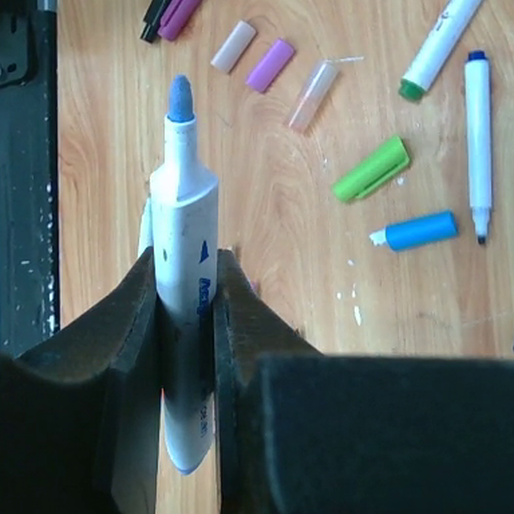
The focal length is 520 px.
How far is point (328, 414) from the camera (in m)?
0.032
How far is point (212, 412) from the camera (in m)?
0.122
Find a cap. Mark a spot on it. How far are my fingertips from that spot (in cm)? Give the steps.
Where the fingertips would meet: pixel (191, 263), depth ≈ 14.9 cm
Cap: pixel (388, 158), depth ≈ 24.9 cm
Forward = object depth - fingertip depth = 24.9 - 14.9 = 10.0 cm
Right of the fingertips ≈ 9.0 cm
Down from the fingertips ≈ -3.7 cm
Distance = sqrt(forward^2 + right^2 + down^2) = sqrt(10.0^2 + 9.0^2 + (-3.7)^2) = 14.0 cm
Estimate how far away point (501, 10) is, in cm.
23.7
